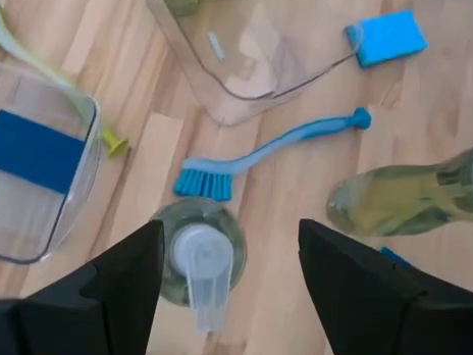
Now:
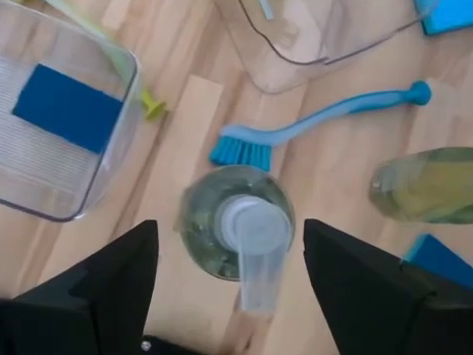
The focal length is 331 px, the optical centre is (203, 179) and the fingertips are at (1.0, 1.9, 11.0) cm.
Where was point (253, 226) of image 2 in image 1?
[202, 253]
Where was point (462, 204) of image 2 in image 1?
[407, 216]
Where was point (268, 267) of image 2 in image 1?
[215, 291]
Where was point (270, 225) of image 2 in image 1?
[217, 252]
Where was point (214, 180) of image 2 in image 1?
[173, 211]
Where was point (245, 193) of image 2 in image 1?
[198, 222]
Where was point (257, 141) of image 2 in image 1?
[217, 171]
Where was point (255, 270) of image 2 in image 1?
[207, 292]
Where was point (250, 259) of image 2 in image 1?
[198, 285]
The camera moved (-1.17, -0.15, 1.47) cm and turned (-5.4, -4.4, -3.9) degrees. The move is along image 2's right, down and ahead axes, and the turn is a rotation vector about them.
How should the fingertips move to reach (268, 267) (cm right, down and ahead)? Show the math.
In image 1: (215, 291)
Lens distortion: small
Corrected for the turn = (215, 291) rotated by (5.4, 4.4, 3.9) degrees = (233, 259)
Disparity in x = 233 - 268 = -35 px
Pixels from centre = 233 - 203 = 30 px
Depth = (focal length × move right - pixels from centre × move ahead) / disparity = (331 × (-1.17) - 30 × 1.47) / (-35) = (-387.27 - 44.1) / (-35) = -431.37 / (-35) = 12.3 cm
Right of the camera = (x - centre x) × depth / focal length = (268 - 203) × 12.3 / 331 = 2.4 cm
Down from the camera = (y - centre y) × depth / focal length = (267 - 179) × 12.3 / 331 = 3.3 cm
Offset = (right, down, depth) - fingertips = (2.4, 3.3, 12.3) - (1.0, 1.9, 11.0) = (1.4, 1.4, 1.3) cm
Between the fingers? maybe
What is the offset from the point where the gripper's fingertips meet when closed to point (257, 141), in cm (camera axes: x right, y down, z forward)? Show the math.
In image 1: (217, 171)
Lens distortion: small
Corrected for the turn = (217, 171) rotated by (5.4, 4.4, 3.9) degrees = (244, 141)
Disparity in x = 244 - 257 = -13 px
Pixels from centre = 244 - 203 = 41 px
Depth = (focal length × move right - pixels from centre × move ahead) / disparity = (331 × (-1.17) - 41 × 1.47) / (-13) = (-387.27 - 60.27) / (-13) = -447.54 / (-13) = 34.4 cm
Right of the camera = (x - centre x) × depth / focal length = (257 - 203) × 34.4 / 331 = 5.6 cm
Down from the camera = (y - centre y) × depth / focal length = (141 - 179) × 34.4 / 331 = -3.9 cm
Offset = (right, down, depth) - fingertips = (5.6, -3.9, 34.4) - (1.0, 1.9, 11.0) = (4.6, -5.8, 23.4) cm
Between the fingers? no
